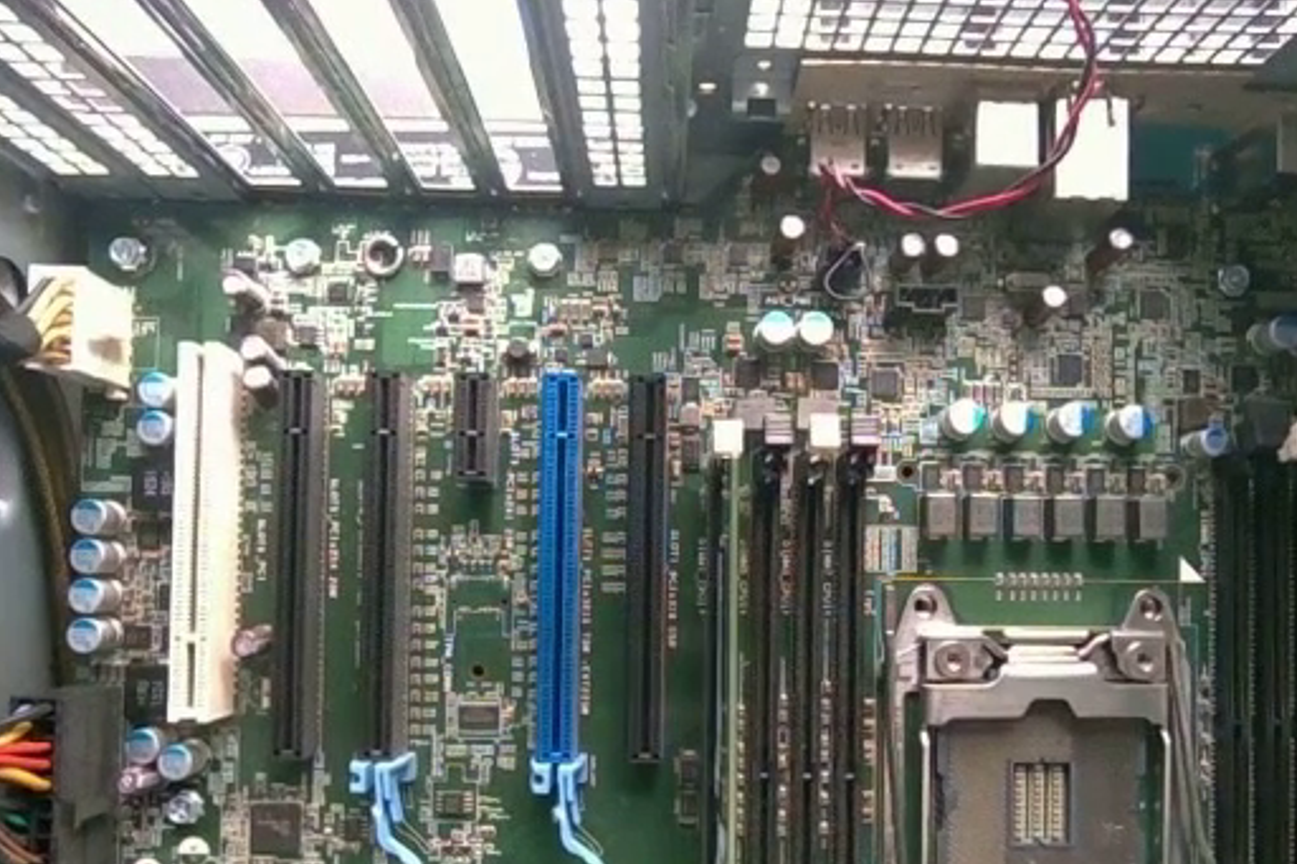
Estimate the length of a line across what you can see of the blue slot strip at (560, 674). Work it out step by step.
Actual size ≈ 11.0 cm
Edges: (548, 370), (568, 851)
Size in pixels = √((568 − 548)² + (851 − 370)²) = 481 px
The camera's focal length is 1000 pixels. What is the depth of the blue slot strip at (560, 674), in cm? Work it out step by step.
Distance from the camera = focal length × actual size ÷ size in pixels = 1000 × 11.0 ÷ 481 = 22.9 cm
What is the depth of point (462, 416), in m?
0.23
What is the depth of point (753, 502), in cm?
24.1
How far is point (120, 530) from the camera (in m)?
0.24
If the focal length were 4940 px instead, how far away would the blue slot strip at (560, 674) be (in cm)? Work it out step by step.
Distance from the camera = focal length × actual size ÷ size in pixels = 4940 × 11.0 ÷ 481 = 113.0 cm
